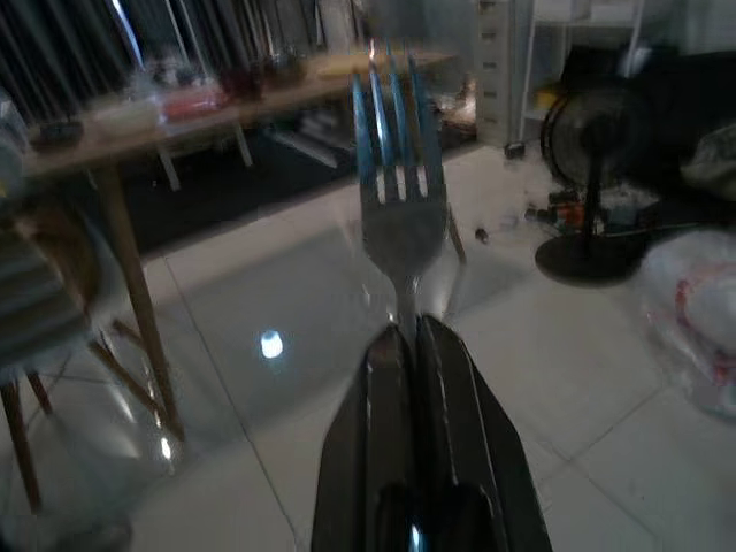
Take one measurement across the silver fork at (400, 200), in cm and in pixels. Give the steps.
Real size ≈ 2.3 cm
Endpoints: (361, 203), (445, 197)
Apparent size = √((445 - 361)² + (203 - 197)²) = 84 px
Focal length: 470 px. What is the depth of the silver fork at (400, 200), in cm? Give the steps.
Distance = focal length × real size / apparent size = 470 × 2.3 / 84 = 12.9 cm
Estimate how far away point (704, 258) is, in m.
1.043
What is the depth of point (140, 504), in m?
1.018
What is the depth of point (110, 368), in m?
1.047
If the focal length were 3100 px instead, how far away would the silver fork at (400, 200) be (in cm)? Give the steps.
Distance = focal length × real size / apparent size = 3100 × 2.3 / 84 = 84.9 cm
